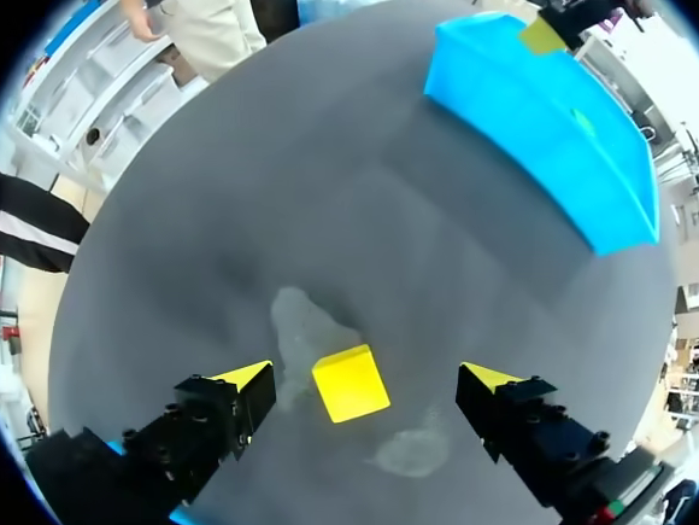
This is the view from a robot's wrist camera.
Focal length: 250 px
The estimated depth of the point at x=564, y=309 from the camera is 0.144 meters.
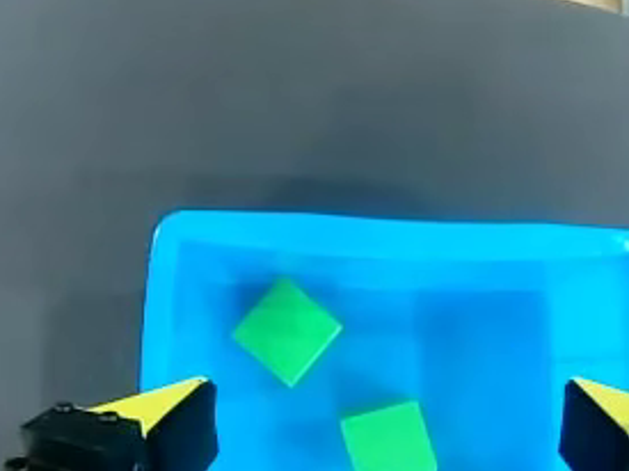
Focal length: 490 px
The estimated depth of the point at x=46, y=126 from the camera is 0.231 meters.
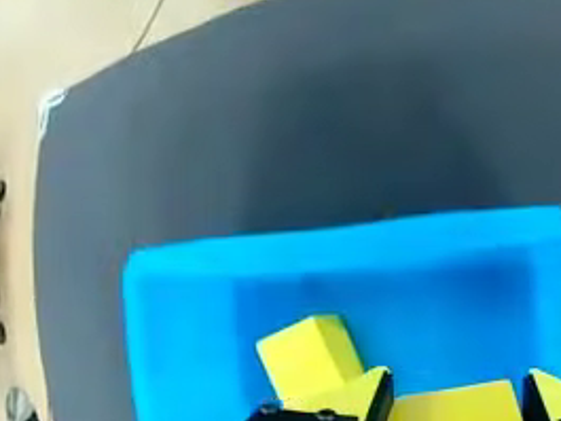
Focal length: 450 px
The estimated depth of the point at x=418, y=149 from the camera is 0.202 meters.
